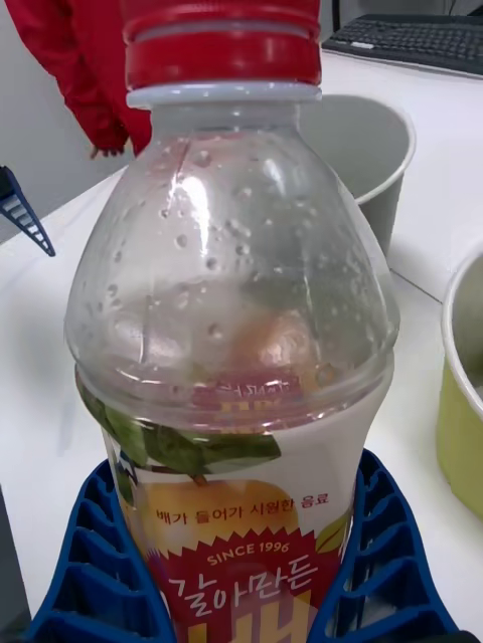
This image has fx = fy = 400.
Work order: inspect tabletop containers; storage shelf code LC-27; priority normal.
Please report how much more distance separates the camera from the keyboard at x=413, y=40 than from the point at x=409, y=199. Answer in a sentence. Answer: Seen from the camera, the keyboard at x=413, y=40 lies further off than the point at x=409, y=199 by about 23.0 cm.
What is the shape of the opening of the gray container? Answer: Round
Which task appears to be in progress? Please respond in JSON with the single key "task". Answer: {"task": "grasping a drink bottle with a blue gripper"}
How far do you reckon the keyboard at x=413, y=40 is from the red sleeve at x=70, y=70? Answer in a sentence. Answer: Between the keyboard at x=413, y=40 and the red sleeve at x=70, y=70, the distance is 75.6 cm.
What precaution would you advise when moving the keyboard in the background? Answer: Lift it with both hands and keep it away from any liquid.
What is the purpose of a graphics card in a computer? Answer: A graphics card processes and renders the images that are shown on a display.
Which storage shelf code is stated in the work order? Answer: LC-27
